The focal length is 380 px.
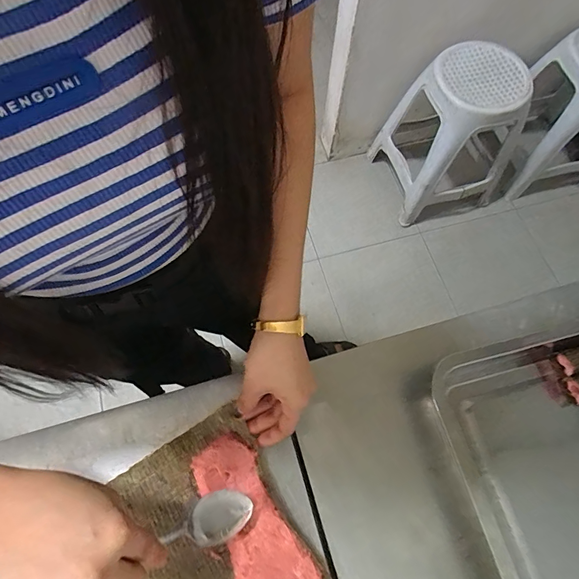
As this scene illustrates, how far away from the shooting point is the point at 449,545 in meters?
0.390

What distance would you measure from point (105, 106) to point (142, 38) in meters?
0.031

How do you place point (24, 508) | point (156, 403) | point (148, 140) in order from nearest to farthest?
point (148, 140), point (24, 508), point (156, 403)

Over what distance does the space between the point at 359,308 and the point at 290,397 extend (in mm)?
969

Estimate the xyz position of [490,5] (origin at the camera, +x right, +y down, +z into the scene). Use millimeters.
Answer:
(583, -821, 1107)

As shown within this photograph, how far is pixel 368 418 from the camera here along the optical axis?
43.1 centimetres

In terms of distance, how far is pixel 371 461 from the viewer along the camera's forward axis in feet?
1.352

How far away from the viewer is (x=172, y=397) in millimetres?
419

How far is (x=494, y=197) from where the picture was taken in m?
1.420

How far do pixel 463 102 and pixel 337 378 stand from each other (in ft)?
3.107

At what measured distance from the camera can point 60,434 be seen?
1.315 feet

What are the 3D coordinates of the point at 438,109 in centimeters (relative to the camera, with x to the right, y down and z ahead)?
(42.3, -51.2, 108.7)

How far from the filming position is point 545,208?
1410 millimetres

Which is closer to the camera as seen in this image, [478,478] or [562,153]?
[478,478]

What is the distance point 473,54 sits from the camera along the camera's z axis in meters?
1.062

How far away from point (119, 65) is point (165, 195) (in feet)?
0.198

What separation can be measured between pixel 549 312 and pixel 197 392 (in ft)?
1.396

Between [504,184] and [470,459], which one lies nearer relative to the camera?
[470,459]

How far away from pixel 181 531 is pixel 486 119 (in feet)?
3.686

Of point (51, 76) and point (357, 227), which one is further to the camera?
point (357, 227)

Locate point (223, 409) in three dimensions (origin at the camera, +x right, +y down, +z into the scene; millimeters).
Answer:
(-70, 126, 400)

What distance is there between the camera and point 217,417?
1.310ft

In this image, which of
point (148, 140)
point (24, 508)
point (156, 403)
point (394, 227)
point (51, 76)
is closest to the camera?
point (51, 76)
